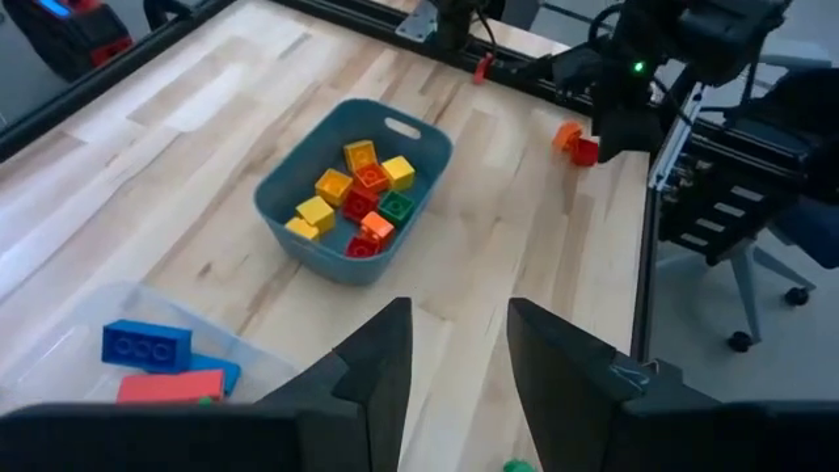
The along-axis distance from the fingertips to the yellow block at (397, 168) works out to 41 cm.
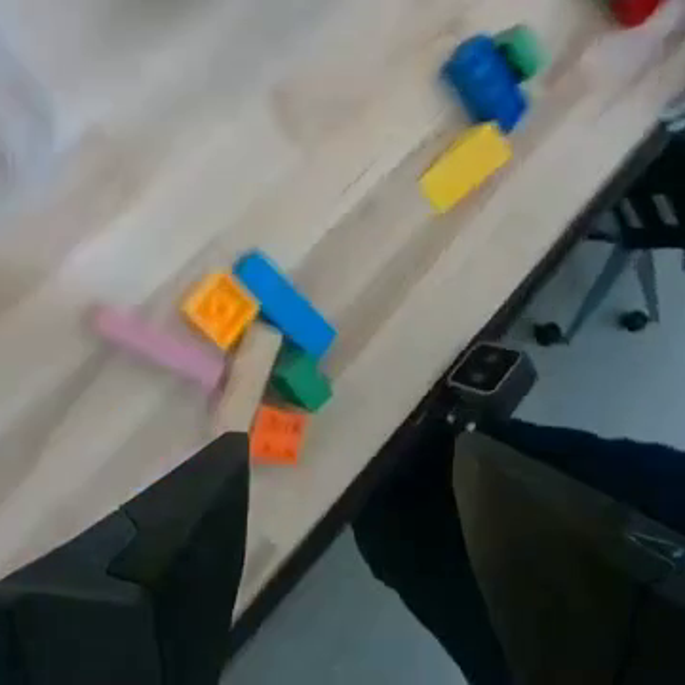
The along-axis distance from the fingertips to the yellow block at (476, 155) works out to 35 cm.
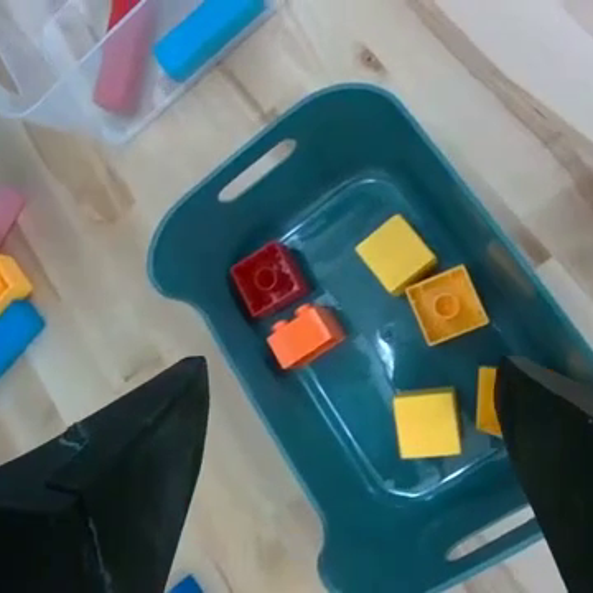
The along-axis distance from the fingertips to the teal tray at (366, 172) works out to 21 cm.
